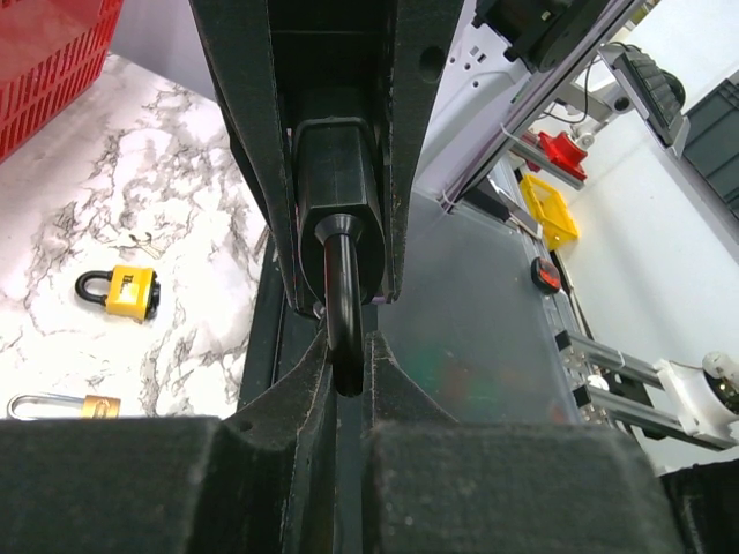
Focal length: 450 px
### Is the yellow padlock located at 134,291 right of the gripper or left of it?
left

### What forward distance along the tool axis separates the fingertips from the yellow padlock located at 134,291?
around 180 millimeters

